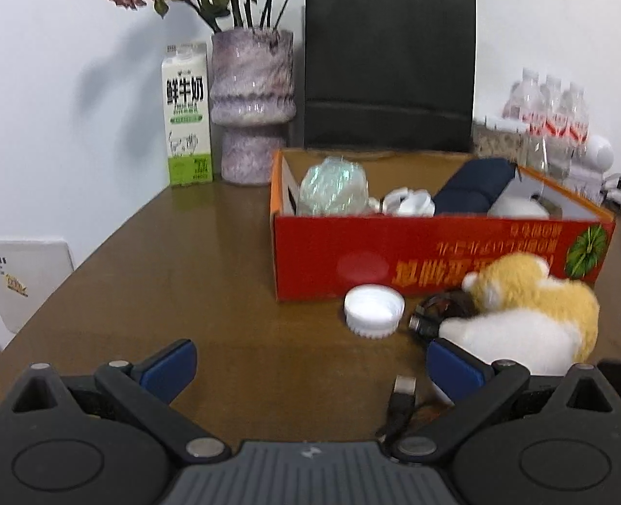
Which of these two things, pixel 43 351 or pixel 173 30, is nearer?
pixel 43 351

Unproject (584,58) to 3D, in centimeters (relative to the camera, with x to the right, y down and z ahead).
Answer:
(58.0, -41.2, 51.8)

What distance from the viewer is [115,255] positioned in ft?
1.14

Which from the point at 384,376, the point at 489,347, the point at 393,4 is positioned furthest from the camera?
the point at 393,4

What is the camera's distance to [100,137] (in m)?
0.63

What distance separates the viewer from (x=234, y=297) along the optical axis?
0.28 m

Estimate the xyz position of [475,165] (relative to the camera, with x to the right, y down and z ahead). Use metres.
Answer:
(0.180, -0.095, 0.359)

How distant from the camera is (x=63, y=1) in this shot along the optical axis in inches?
19.25

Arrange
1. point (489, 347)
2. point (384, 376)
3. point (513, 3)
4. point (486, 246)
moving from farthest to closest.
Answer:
point (513, 3)
point (486, 246)
point (384, 376)
point (489, 347)

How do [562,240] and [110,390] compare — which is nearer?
[110,390]

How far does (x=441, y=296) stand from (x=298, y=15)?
0.53 m

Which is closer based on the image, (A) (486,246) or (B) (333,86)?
(A) (486,246)

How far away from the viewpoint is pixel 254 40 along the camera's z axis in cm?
44.6

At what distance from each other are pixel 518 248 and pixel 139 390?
0.29 metres

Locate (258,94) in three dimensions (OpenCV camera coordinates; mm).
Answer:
(-75, -226, 481)

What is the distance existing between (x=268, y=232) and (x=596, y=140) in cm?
68.8

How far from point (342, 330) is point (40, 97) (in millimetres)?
812

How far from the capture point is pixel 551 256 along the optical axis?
27.1cm

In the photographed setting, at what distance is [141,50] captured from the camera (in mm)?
558

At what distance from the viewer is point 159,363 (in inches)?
4.47

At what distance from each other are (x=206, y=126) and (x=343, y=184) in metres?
0.33

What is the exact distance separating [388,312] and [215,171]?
1.574 feet

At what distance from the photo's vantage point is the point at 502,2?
1.616 feet
